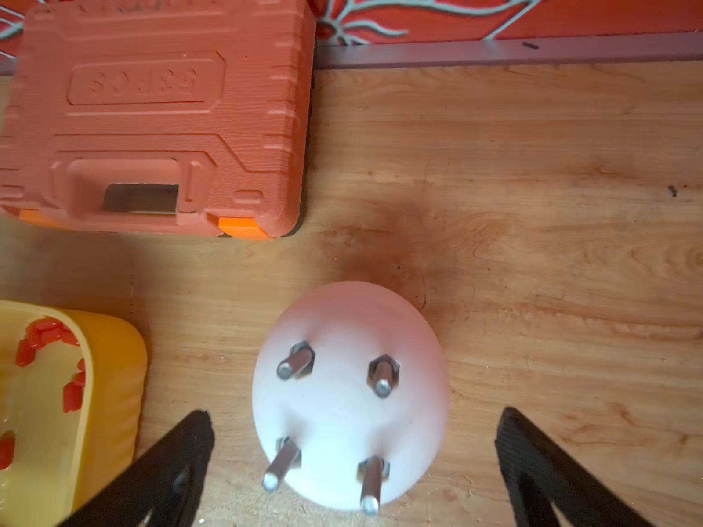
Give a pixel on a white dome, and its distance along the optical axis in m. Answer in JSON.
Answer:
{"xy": [343, 424], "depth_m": 0.140}

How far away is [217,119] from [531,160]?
25.9 centimetres

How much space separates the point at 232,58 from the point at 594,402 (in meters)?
0.376

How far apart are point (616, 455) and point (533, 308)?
0.365ft

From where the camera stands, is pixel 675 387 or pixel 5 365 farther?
pixel 5 365

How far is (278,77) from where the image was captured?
0.225 meters

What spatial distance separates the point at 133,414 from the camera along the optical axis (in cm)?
25.5

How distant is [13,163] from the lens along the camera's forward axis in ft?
0.823

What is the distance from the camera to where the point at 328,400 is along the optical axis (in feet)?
0.467

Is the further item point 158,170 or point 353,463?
point 158,170

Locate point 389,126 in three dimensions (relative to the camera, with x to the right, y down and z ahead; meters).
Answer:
(0.034, -0.118, 0.268)

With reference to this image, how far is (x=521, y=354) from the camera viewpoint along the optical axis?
234 millimetres

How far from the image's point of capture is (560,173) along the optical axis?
0.797 feet

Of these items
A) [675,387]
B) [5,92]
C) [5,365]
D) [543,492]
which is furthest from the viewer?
[5,92]

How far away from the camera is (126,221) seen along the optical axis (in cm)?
24.6

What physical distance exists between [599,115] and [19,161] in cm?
49.1

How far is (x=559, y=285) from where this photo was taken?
23.5 centimetres

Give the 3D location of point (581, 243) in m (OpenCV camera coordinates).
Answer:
(0.186, -0.015, 0.235)
